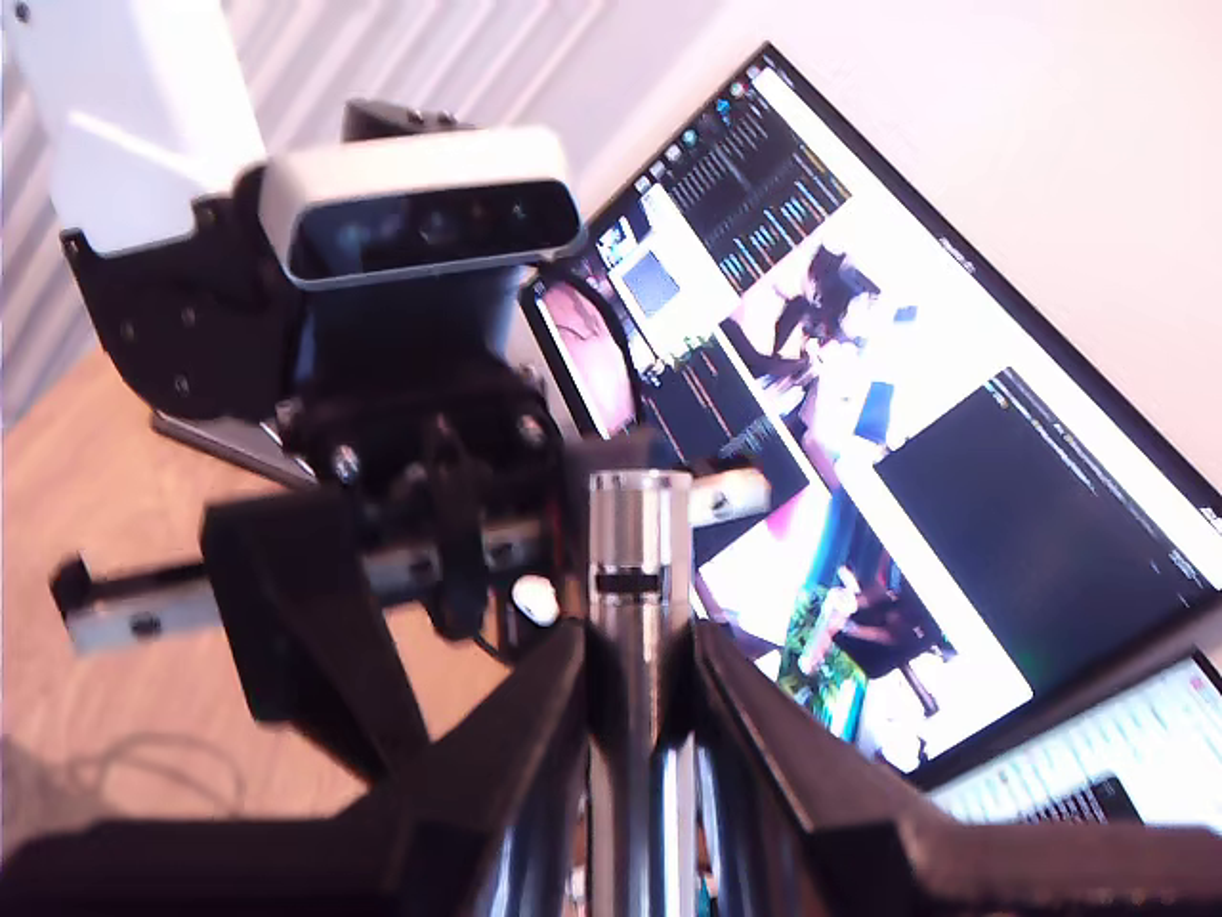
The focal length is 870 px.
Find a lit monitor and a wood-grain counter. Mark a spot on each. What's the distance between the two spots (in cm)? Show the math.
Lit monitor: pixel (955, 499), depth ≈ 61.9 cm
Wood-grain counter: pixel (115, 476), depth ≈ 59.2 cm
Difference across the image ≈ 58.0 cm
Depth difference = 61.9 − 59.2 = 2.7 cm
Total distance = √(difference across the image² + depth difference²) = √(58.0² + 2.7²) = 58.1 cm
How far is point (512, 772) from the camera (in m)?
0.086
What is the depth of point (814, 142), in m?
0.768
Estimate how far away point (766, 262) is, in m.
0.768
